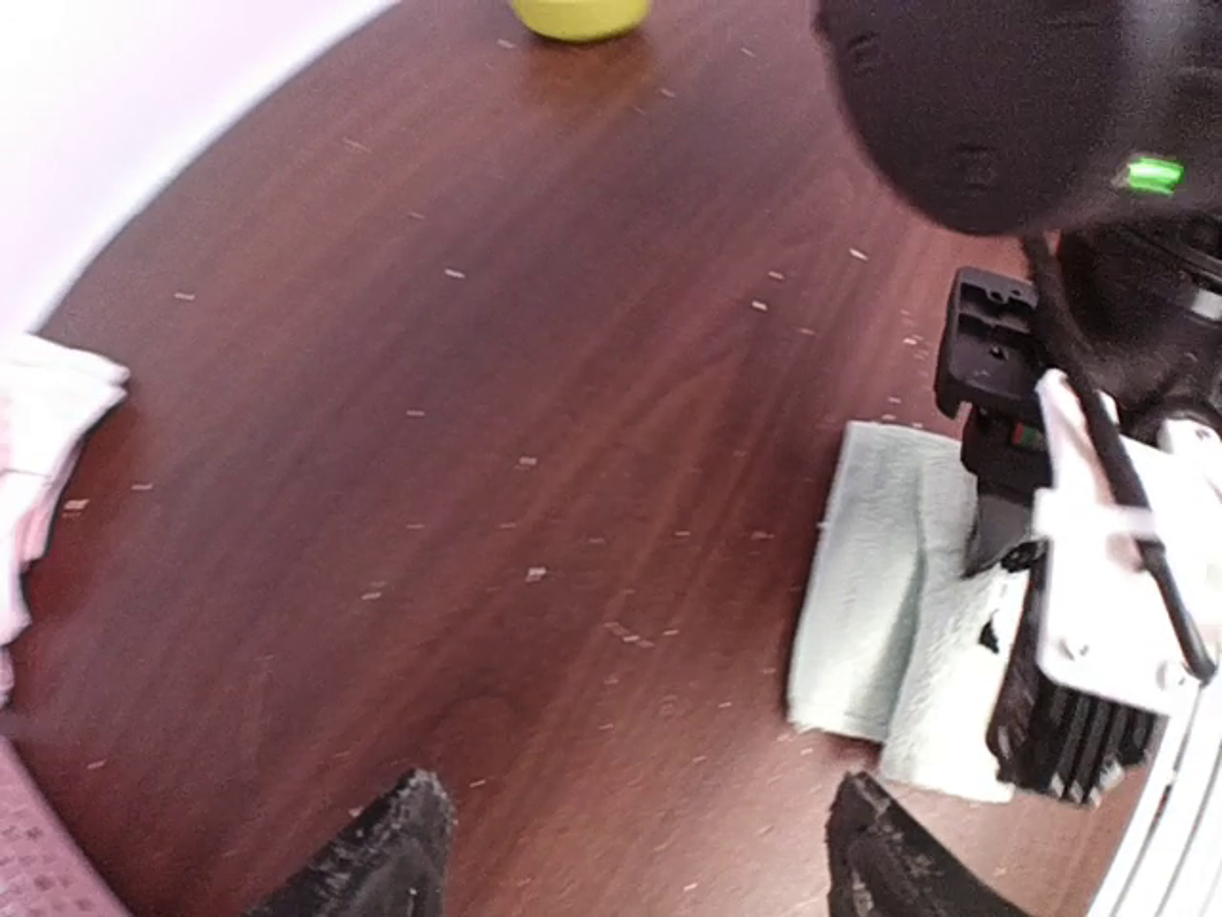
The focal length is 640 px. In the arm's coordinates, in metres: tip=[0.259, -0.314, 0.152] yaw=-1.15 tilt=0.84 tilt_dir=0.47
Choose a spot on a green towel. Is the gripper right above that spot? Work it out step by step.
Green towel: at (888, 612)
Where the gripper would land: (652, 773)
Gap right in the picture: about 0.095 m
Gap up in the picture: about 0.060 m
Picture right, in the arm's axes = (cos(yaw), sin(yaw)) = (cos(-1.15), sin(-1.15)) = (0.408, -0.913)
Picture up, in the arm's axes = (-sin(yaw), cos(yaw)) = (0.913, 0.408)
Move = gap right * picture right + gap up * picture up = 0.095 * (0.408, -0.913) + 0.060 * (0.913, 0.408) = (0.094, -0.062) m
Goal = tip + move = (0.259, -0.314) + (0.094, -0.062) = (0.353, -0.376) m
Length of the move = sqrt(0.094^2 + (-0.062)^2) = 0.113 m
Lined up (within 0.02 m)? 0.113 >= 0.02, so no
